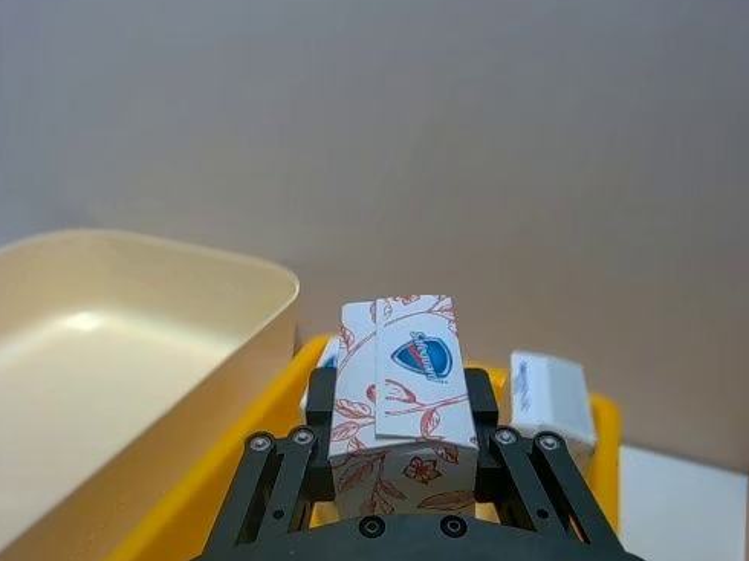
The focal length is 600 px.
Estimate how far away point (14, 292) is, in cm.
47.7
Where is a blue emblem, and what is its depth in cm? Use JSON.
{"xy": [424, 355], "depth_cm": 15.9}
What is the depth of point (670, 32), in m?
0.31
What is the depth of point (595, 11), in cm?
31.9
